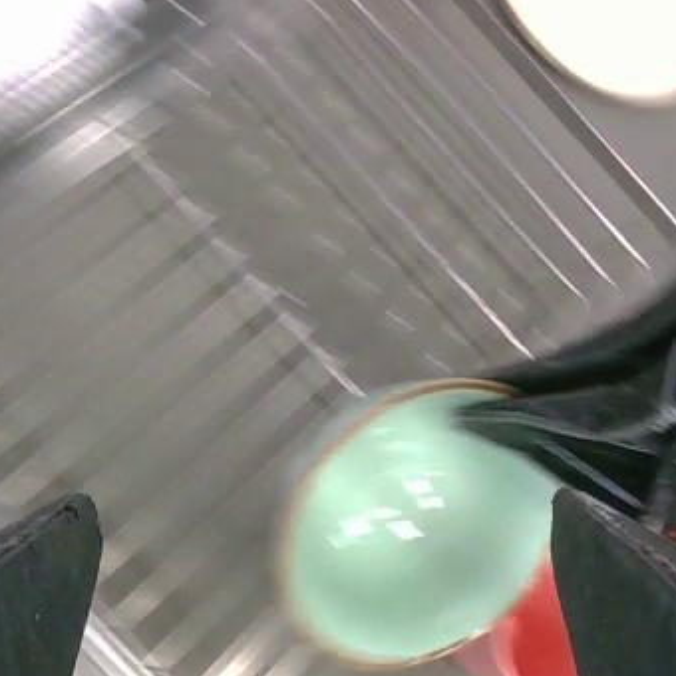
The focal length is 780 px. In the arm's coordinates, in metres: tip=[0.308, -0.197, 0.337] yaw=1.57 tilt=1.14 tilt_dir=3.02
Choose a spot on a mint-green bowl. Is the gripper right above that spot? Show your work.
Mint-green bowl: at (414, 527)
Spot straight below the gripper: (190, 579)
Gap right in the picture ~ 0.073 m
Gap up in the picture ~ 0.013 m
Picture right, in the arm's axes = (cos(yaw), sin(yaw)) = (cos(1.57), sin(1.57)) = (0.001, 1.000)
Picture up, in the arm's axes = (-sin(yaw), cos(yaw)) = (-1.000, 0.001)
Move = gap right * picture right + gap up * picture up = 0.073 * (0.001, 1.000) + 0.013 * (-1.000, 0.001) = (-0.013, 0.073) m
Goal = tip + move = (0.308, -0.197) + (-0.013, 0.073) = (0.295, -0.124) m
Distance to move = sqrt((-0.013)**2 + 0.073**2) = 0.074 m
Lined up (within 0.02 m)? 0.074 >= 0.02, so no
